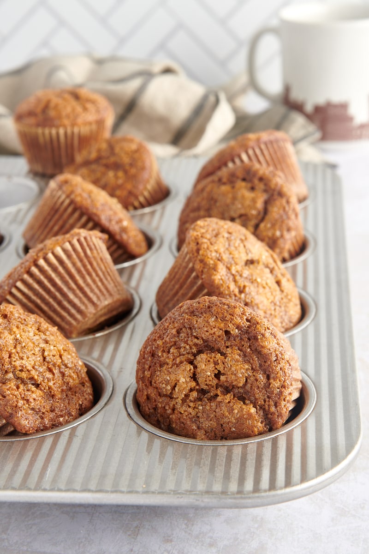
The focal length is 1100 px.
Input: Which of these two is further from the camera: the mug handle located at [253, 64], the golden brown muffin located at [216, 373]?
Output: The mug handle, I'd say.
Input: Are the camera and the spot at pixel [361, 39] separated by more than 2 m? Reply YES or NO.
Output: NO
